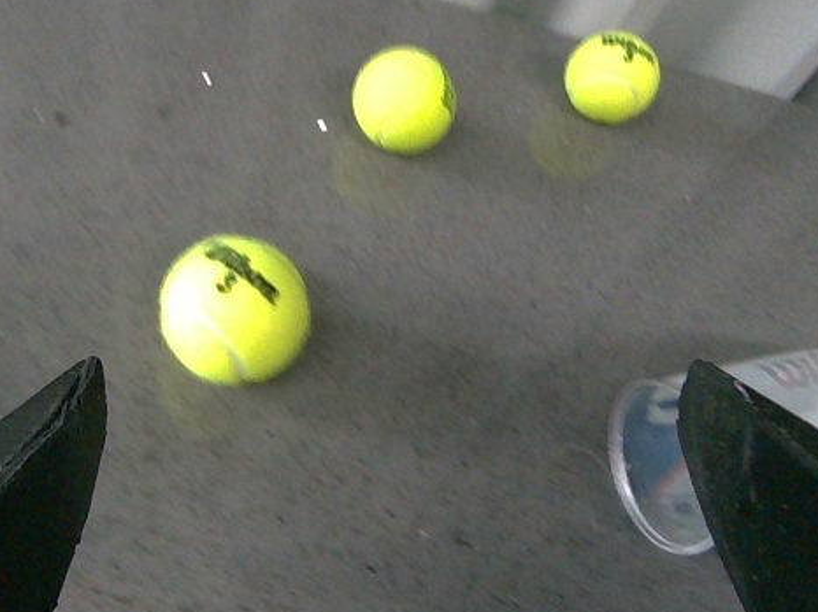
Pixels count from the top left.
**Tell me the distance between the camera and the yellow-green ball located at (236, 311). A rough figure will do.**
0.30 meters.

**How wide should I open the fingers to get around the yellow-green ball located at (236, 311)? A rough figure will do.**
roughly 0.07 meters

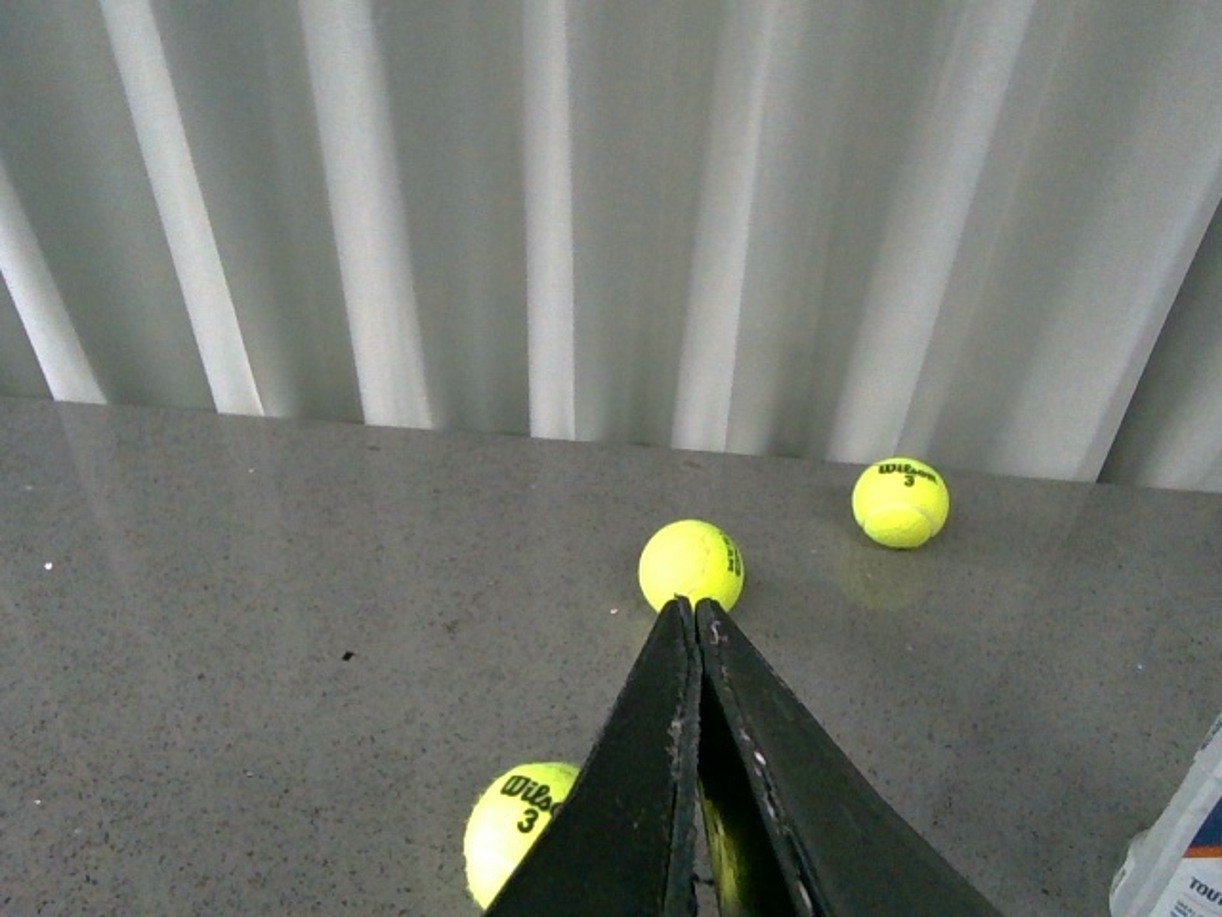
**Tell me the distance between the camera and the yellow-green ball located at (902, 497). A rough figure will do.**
0.55 meters.

